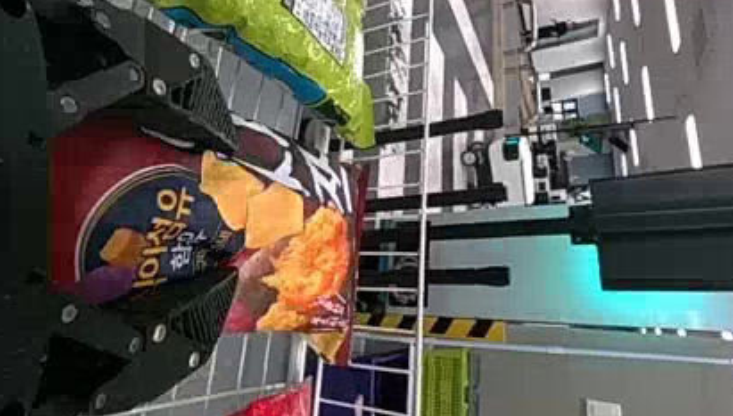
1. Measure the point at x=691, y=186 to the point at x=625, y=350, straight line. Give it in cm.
83 centimetres.
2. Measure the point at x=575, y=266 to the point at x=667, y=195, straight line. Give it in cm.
76 centimetres.
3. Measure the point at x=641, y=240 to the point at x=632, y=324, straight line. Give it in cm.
77 centimetres.
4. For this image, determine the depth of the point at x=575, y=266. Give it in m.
1.70 metres.
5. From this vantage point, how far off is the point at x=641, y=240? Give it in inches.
40 inches.
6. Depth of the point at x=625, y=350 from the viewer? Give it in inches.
60 inches.
